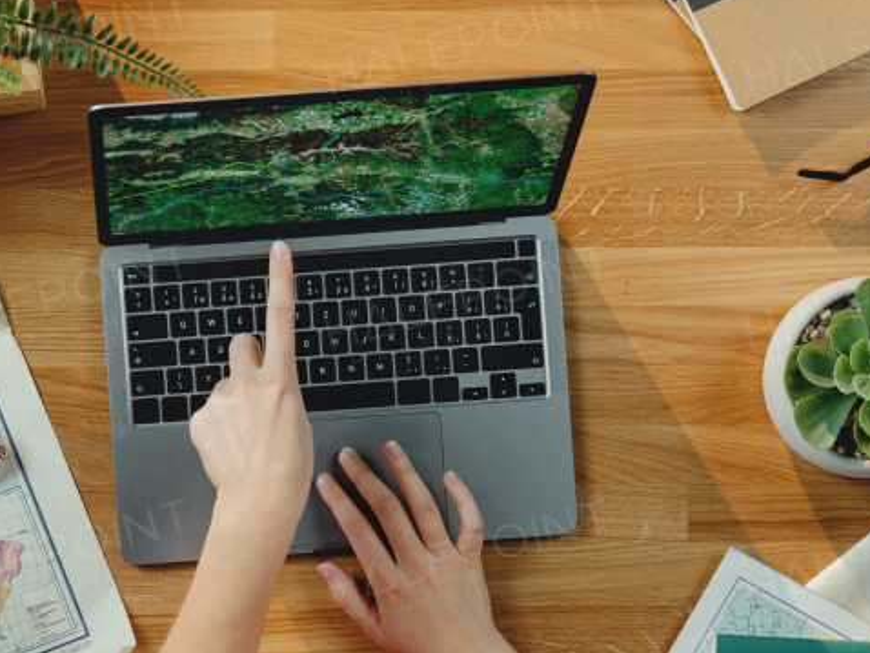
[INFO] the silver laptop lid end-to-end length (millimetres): 300
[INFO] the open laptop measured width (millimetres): 303
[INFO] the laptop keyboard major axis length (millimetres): 276
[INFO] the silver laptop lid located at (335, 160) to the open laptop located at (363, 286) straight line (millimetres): 96
